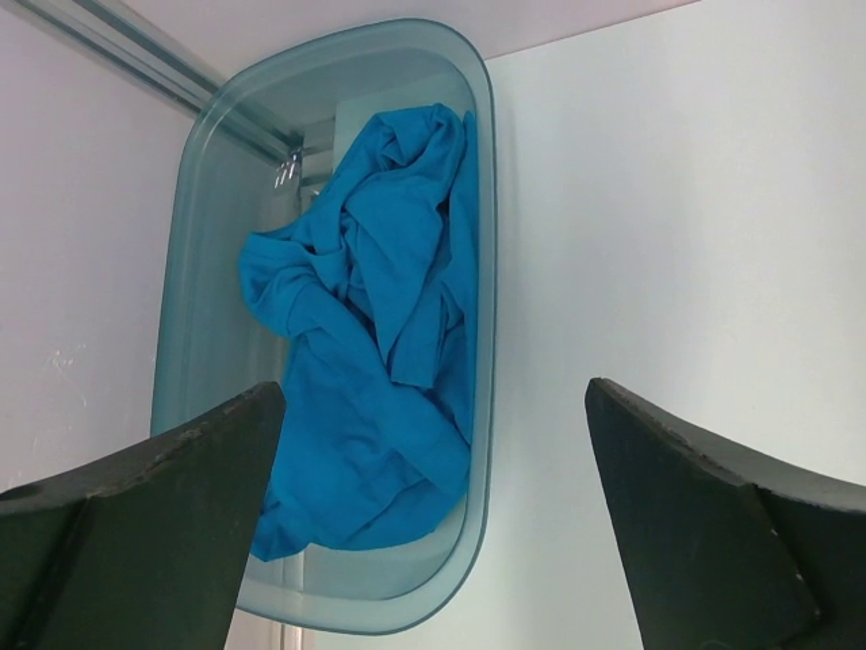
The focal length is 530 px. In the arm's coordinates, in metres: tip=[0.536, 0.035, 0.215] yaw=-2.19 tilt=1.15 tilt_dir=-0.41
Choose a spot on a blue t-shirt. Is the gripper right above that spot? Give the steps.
Blue t-shirt: pixel (372, 339)
Going straight down, the gripper lands at: (574, 419)
Offset right in the picture ≈ -0.120 m
Offset up in the picture ≈ 0.055 m
Picture right, in the arm's axes = (cos(yaw), sin(yaw)) = (cos(-2.19), sin(-2.19)) = (-0.580, -0.814)
Picture up, in the arm's axes = (-sin(yaw), cos(yaw)) = (0.814, -0.580)
Move = offset right × picture right + offset up × picture up = -0.120 × (-0.580, -0.814) + 0.055 × (0.814, -0.580) = (0.114, 0.066) m
Target = tip + move = (0.536, 0.035) + (0.114, 0.066) = (0.650, 0.101) m
Length of the move = √(0.114² + 0.066²) = 0.132 m
Lined up (within 0.02 m)? 0.132 ≥ 0.02, so no
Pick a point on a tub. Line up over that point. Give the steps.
Tub: pixel (203, 244)
Going straight down, the gripper lands at: (574, 419)
Offset right in the picture ≈ -0.260 m
Offset up in the picture ≈ 0.138 m
Picture right, in the arm's axes = (cos(yaw), sin(yaw)) = (cos(-2.19), sin(-2.19)) = (-0.580, -0.814)
Picture up, in the arm's axes = (-sin(yaw), cos(yaw)) = (0.814, -0.580)
Move = offset right × picture right + offset up × picture up = -0.260 × (-0.580, -0.814) + 0.138 × (0.814, -0.580) = (0.263, 0.132) m
Target = tip + move = (0.536, 0.035) + (0.263, 0.132) = (0.799, 0.167) m
Length of the move = √(0.263² + 0.132²) = 0.294 m
Lined up before moving (within 0.02 m)? 0.294 ≥ 0.02, so no
